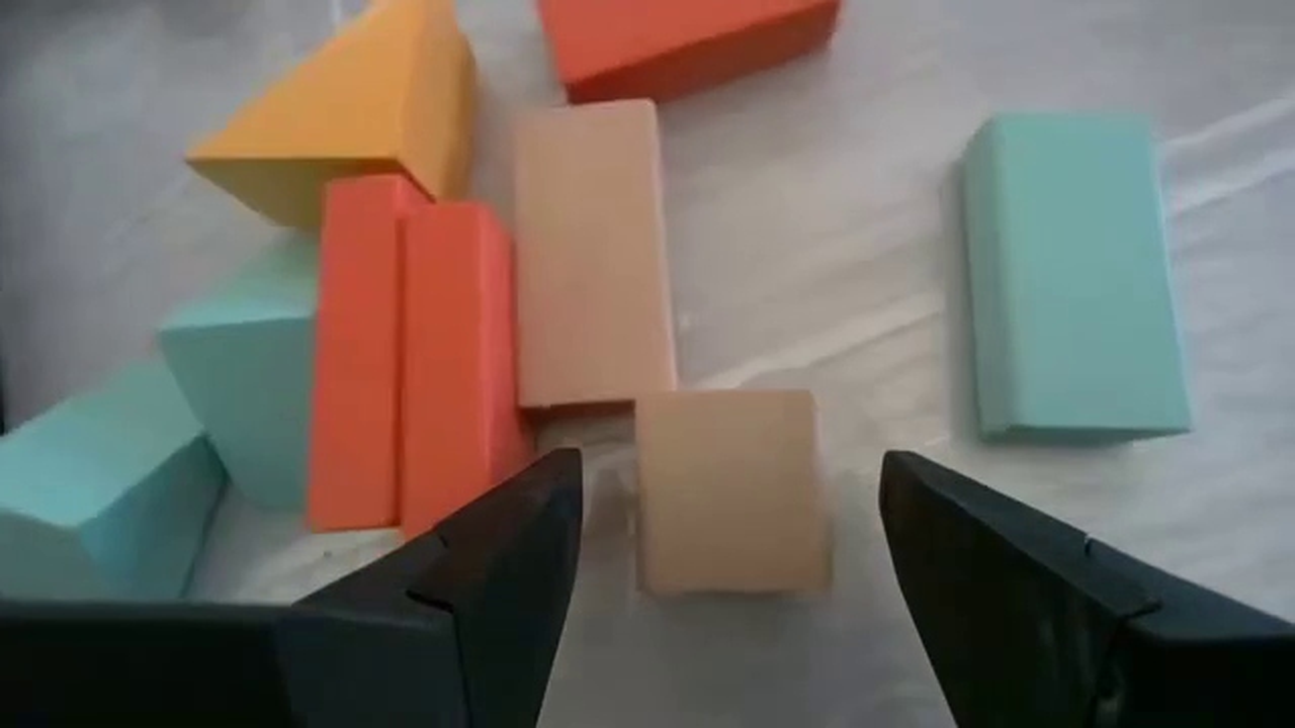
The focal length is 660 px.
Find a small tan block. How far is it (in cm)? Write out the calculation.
Position in the image: (729, 492)
Opposite edges: (733, 390), (735, 590)
Apparent span = sqrt((735 - 733)^2 + (590 - 390)^2) = 200 px
Actual span ≈ 3.3 cm
Depth = focal length * actual span / apparent span = 660 * 3.3 / 200 = 10.9 cm
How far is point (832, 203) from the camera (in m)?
0.142
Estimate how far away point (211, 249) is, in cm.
15.2
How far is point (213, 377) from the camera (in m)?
0.124
